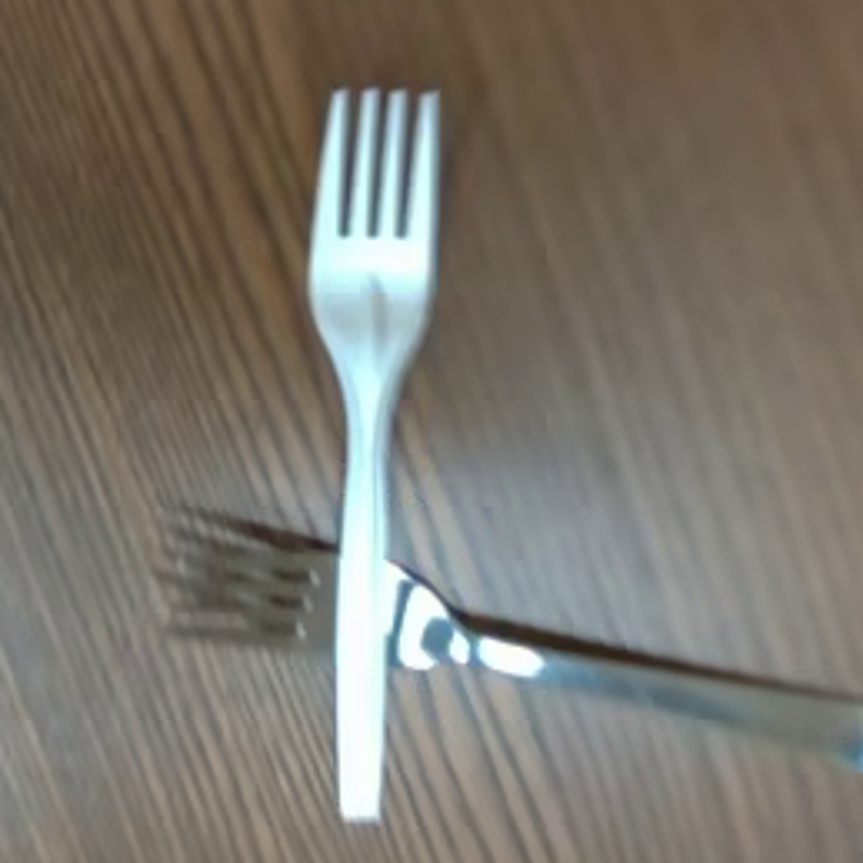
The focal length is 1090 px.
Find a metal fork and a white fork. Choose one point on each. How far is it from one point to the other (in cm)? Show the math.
Metal fork: at (248, 578), depth: about 25.4 cm
White fork: at (374, 234), depth: about 24.0 cm
Offset in the image plane: about 8.3 cm
Depth offset = 25.4 - 24.0 = 1.4 cm
Total distance = sqrt(offset in the image plane^2 + depth offset^2) = sqrt(8.3^2 + 1.4^2) = 8.4 cm
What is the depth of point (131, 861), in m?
0.266
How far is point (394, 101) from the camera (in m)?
0.233
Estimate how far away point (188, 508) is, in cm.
25.0
